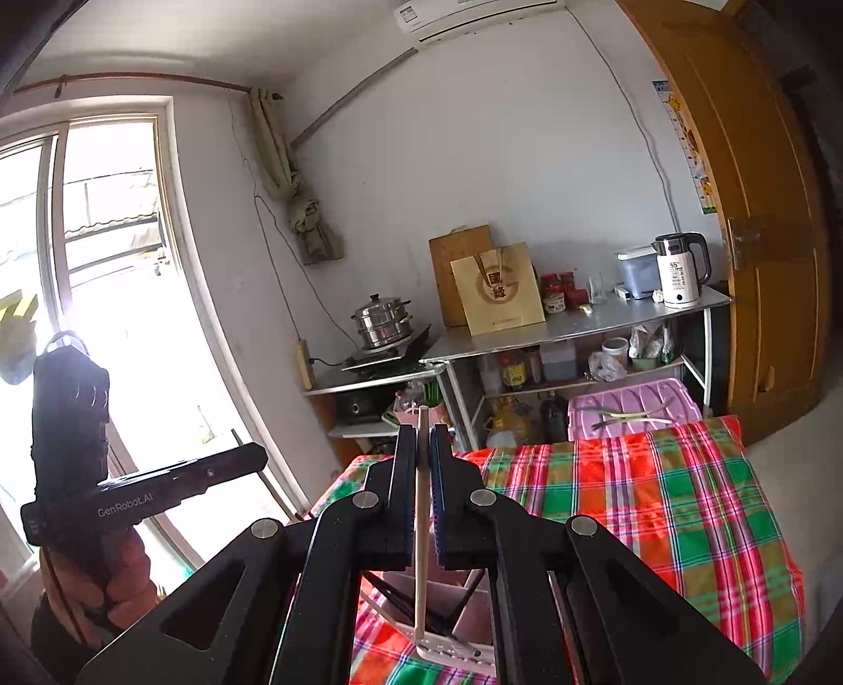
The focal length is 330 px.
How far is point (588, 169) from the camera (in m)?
1.134
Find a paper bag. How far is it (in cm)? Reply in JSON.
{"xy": [496, 281], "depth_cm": 122.1}
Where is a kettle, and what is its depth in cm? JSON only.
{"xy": [677, 262], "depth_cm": 77.3}
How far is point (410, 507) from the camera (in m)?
0.079
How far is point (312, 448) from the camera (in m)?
1.510
